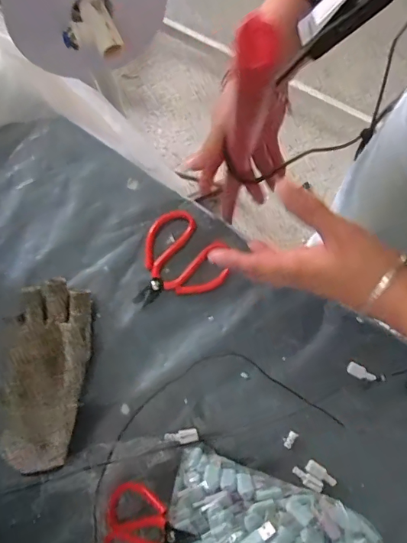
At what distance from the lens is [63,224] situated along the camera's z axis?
0.504m

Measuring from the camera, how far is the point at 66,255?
0.493 meters

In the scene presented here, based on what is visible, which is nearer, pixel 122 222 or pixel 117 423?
pixel 117 423

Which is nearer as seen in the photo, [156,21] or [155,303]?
[155,303]

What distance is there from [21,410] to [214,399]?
0.188 meters

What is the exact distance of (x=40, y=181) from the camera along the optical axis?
20.54 inches

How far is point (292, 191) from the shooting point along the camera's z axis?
29.0cm

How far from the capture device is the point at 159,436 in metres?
0.431

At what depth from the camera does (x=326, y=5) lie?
32.4 centimetres

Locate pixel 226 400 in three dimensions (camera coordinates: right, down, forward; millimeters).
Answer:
(25, 137, 445)

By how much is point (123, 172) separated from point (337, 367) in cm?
33.4

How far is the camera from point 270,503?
1.197ft

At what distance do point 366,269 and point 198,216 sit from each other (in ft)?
0.845

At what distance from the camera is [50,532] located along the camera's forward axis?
41.6 centimetres

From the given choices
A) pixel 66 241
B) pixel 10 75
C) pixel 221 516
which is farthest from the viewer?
pixel 10 75

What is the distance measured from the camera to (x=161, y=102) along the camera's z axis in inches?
57.22

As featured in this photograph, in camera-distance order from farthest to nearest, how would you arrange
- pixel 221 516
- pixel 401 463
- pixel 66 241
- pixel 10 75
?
1. pixel 10 75
2. pixel 66 241
3. pixel 401 463
4. pixel 221 516

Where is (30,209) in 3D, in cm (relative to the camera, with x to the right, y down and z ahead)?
(-19.7, -7.0, 51.3)

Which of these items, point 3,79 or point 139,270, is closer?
point 139,270

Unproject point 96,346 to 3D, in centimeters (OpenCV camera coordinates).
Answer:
(-11.4, 8.2, 46.7)

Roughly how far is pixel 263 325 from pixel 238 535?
203 millimetres

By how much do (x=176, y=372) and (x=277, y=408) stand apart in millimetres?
114

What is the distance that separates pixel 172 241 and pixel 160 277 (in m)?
0.044
